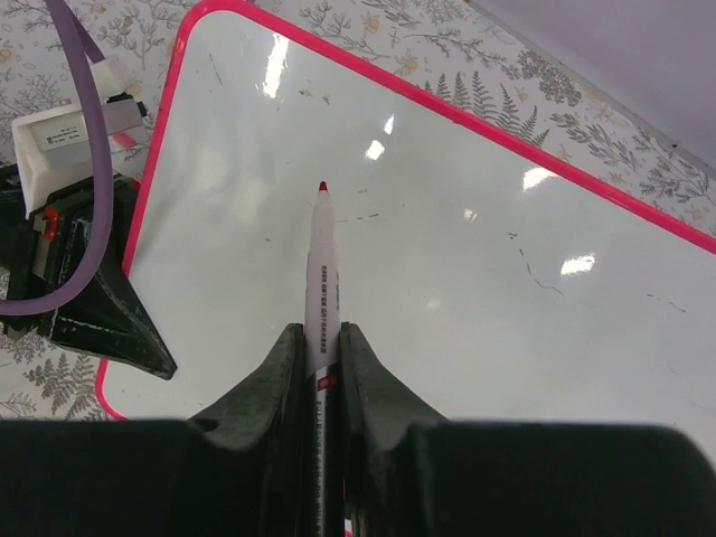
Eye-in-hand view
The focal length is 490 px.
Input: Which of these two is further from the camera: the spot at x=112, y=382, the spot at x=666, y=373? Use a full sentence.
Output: Of the spot at x=112, y=382 and the spot at x=666, y=373, the camera is farther from the spot at x=112, y=382.
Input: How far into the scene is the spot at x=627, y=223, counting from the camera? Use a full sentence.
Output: The z-distance from the camera to the spot at x=627, y=223 is 23.0 centimetres.
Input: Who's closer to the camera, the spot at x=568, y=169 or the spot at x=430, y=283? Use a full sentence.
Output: Of the spot at x=568, y=169 and the spot at x=430, y=283, the one in front from the camera's view is the spot at x=568, y=169.
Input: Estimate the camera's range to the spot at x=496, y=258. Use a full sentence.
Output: Relative to the camera, the spot at x=496, y=258 sits at a depth of 24.6 centimetres.
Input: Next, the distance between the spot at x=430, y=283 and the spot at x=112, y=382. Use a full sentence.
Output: The estimated distance from the spot at x=112, y=382 to the spot at x=430, y=283 is 23.9 centimetres.
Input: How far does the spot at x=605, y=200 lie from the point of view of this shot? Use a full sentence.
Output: The camera sees the spot at x=605, y=200 at a depth of 22.6 centimetres.
